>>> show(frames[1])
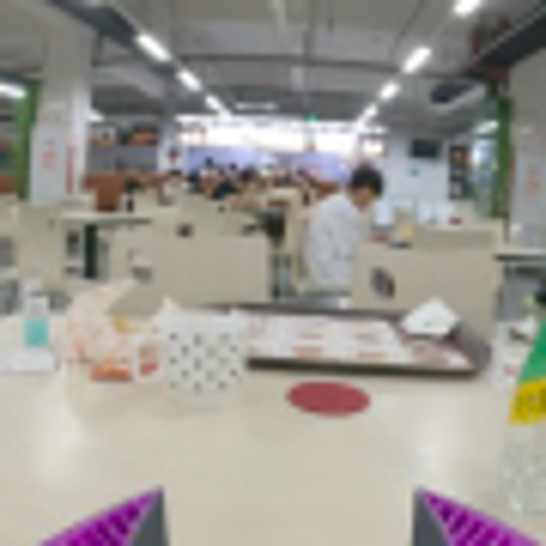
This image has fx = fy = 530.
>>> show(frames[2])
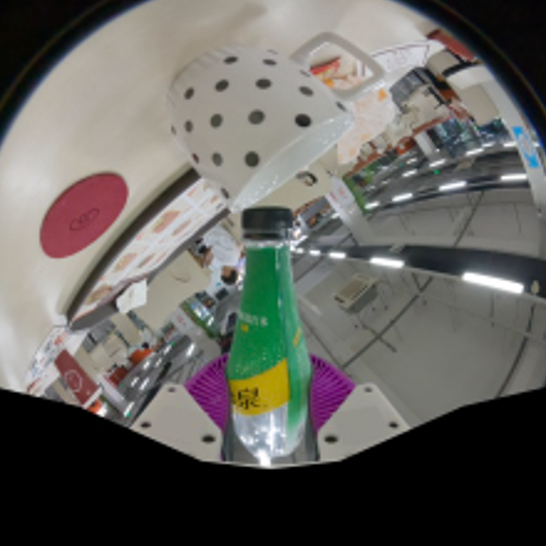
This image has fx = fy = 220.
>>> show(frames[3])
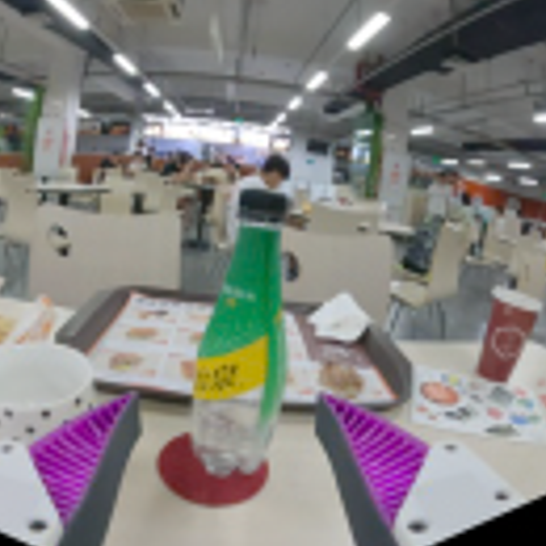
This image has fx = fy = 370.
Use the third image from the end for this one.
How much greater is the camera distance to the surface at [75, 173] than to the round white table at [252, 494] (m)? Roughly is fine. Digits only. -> 6.3
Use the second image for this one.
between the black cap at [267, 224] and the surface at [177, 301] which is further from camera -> surface at [177, 301]
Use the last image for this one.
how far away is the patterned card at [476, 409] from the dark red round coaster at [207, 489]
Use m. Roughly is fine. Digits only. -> 0.3
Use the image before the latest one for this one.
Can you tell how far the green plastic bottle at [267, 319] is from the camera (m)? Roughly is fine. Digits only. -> 0.1
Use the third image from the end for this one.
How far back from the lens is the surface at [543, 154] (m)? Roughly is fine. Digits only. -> 6.3
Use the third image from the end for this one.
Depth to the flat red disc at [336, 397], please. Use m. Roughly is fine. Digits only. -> 0.5
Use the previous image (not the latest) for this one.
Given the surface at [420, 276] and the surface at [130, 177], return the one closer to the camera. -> surface at [130, 177]
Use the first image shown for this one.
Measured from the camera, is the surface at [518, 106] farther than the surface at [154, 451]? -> yes
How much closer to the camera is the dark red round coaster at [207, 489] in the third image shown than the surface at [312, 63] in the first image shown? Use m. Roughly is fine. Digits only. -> 6.7
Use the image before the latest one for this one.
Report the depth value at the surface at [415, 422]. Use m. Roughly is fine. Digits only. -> 1.7
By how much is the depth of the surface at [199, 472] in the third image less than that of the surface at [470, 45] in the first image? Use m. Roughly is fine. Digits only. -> 5.9
